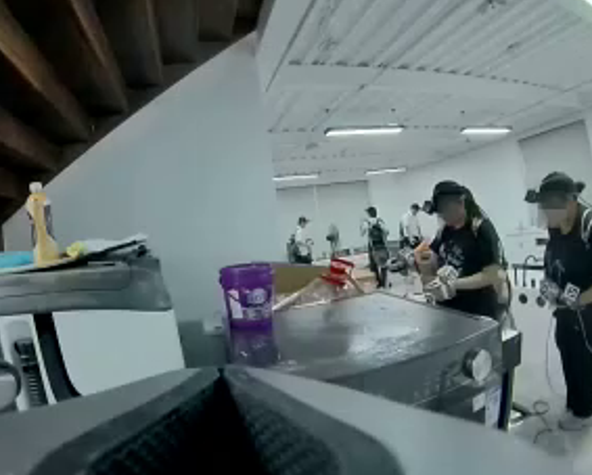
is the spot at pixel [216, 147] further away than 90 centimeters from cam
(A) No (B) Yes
B
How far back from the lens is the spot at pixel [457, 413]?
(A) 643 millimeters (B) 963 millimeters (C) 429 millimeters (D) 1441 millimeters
A
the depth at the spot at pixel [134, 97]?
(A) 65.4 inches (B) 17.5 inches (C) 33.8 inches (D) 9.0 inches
A
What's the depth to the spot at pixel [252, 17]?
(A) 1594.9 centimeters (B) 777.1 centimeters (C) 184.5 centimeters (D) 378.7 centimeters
C
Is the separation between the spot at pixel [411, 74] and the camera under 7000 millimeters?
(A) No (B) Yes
B
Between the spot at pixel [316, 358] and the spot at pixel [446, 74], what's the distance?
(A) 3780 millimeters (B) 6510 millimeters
A
